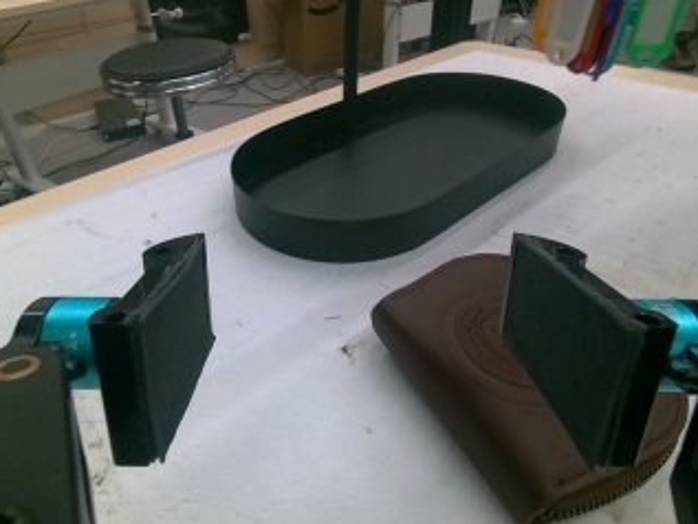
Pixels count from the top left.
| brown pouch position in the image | (465, 362) |
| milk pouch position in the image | no milk pouch visible |
